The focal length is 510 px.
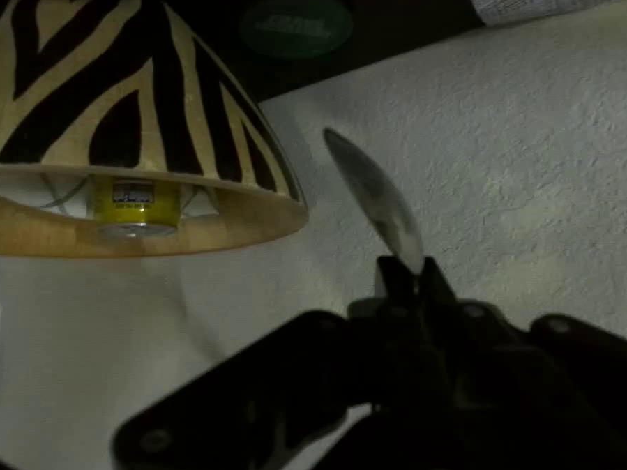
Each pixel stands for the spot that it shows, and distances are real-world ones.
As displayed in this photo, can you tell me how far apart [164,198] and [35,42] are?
0.424ft

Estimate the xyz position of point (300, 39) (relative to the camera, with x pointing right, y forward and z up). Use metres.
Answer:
(-0.011, 0.428, 0.164)

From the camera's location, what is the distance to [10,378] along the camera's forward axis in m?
0.780

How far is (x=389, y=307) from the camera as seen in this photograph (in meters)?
0.129

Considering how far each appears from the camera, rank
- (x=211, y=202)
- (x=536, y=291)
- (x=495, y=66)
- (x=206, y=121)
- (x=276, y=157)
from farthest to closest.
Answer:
(x=211, y=202)
(x=495, y=66)
(x=536, y=291)
(x=276, y=157)
(x=206, y=121)

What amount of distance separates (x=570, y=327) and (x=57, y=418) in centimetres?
75.3

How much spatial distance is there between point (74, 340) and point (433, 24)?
0.603 m

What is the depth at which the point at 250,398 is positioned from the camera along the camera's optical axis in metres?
0.094

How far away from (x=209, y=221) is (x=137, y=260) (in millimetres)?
185

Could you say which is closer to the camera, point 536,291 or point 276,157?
point 276,157

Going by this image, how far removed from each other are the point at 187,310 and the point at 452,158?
341mm

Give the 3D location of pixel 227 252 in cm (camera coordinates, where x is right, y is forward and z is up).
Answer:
(-9.6, 56.8, -2.0)

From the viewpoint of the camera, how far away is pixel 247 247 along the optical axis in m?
0.552

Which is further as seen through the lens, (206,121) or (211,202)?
(211,202)

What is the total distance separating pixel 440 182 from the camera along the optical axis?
441 millimetres

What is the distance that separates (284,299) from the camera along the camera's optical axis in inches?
20.38

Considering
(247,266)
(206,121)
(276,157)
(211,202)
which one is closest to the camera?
(206,121)

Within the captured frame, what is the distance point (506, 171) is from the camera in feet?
1.348

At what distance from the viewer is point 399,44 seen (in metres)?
0.448

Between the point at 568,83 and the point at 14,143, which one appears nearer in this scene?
the point at 14,143

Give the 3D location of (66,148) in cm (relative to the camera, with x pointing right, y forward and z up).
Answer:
(-11.8, 24.5, 4.2)

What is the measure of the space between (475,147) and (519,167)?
1.60 inches

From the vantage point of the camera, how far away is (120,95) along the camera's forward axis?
0.888 ft
